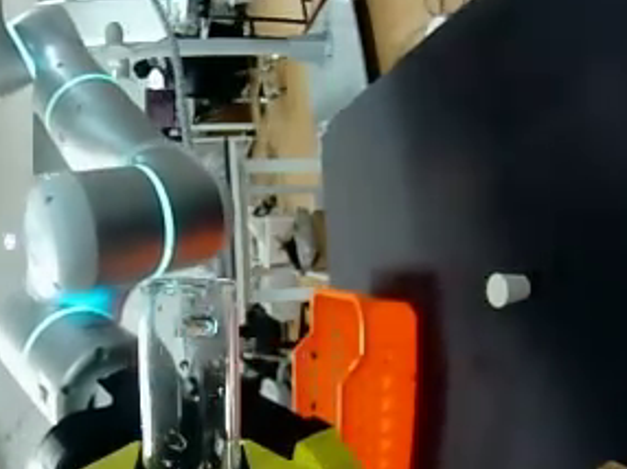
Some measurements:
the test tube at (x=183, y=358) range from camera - 4 inches.
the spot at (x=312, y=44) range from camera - 93 inches.
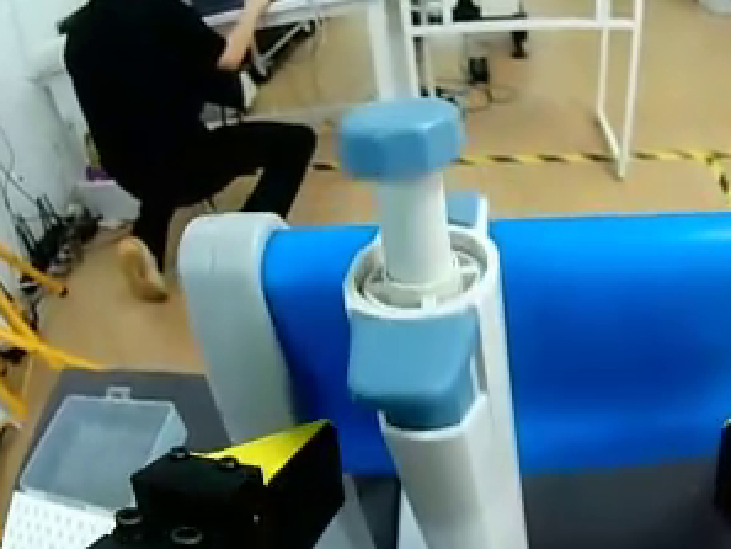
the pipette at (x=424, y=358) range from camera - 3 inches.
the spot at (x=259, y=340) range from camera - 5 inches.
